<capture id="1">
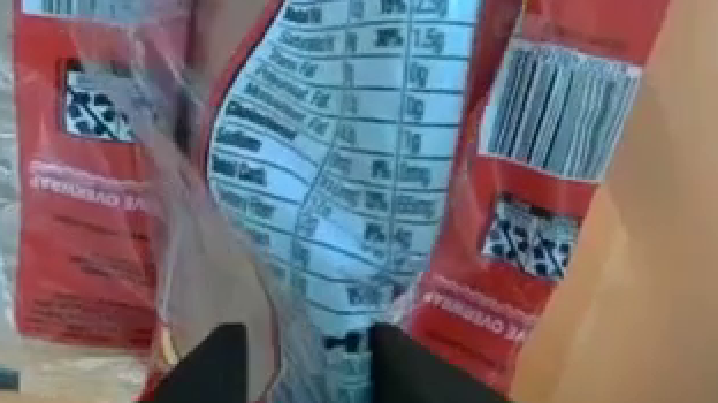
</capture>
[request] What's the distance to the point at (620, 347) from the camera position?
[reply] The point at (620, 347) sits about 21.0 cm away.
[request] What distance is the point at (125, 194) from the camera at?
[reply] I'd say 16.5 cm.
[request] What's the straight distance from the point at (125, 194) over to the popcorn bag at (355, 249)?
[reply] Estimated: 8.6 cm.
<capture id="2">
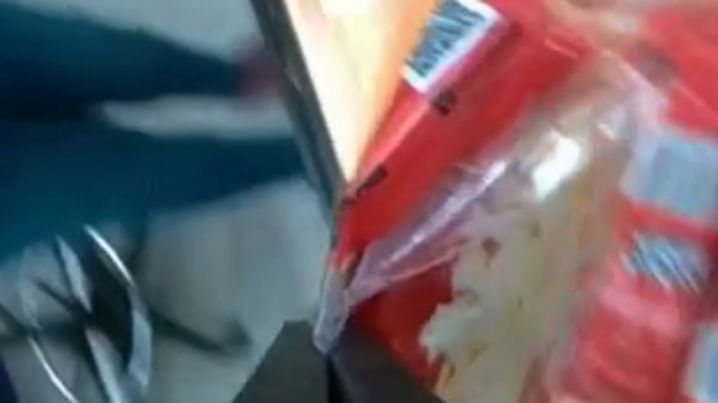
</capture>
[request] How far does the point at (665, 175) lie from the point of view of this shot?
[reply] Estimated at 25.9 cm.
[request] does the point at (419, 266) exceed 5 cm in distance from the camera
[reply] yes
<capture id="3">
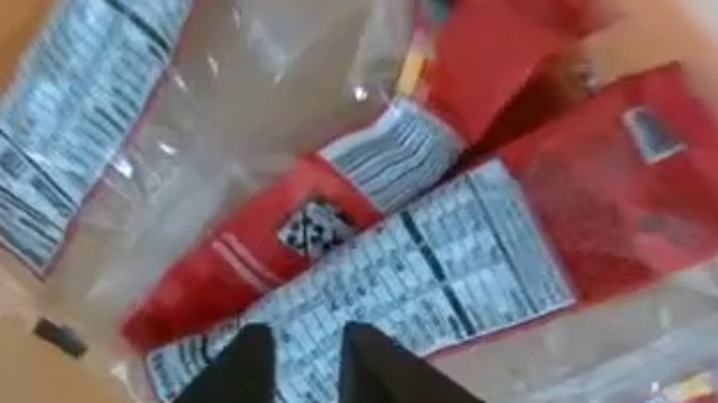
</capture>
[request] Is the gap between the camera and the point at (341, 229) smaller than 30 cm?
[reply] yes
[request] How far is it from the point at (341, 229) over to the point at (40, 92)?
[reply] 8.5 cm or so.
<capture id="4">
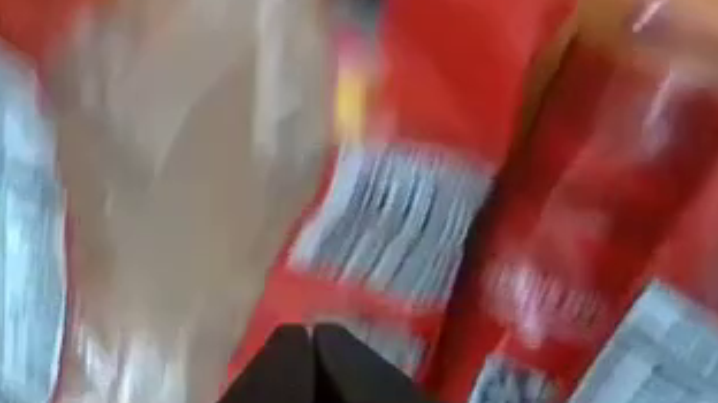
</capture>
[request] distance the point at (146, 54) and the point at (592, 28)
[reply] It comes to 7.5 cm.
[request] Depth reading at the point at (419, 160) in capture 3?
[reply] The camera is 17.9 cm from the point at (419, 160) in capture 3.
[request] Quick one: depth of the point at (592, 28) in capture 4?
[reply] It's about 13.4 cm away.
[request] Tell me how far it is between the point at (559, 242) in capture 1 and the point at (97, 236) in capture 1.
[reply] It's about 10.4 cm.
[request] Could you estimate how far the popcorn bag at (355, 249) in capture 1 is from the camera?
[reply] 9.7 cm.
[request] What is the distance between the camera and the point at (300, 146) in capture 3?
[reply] Estimated at 17.9 cm.
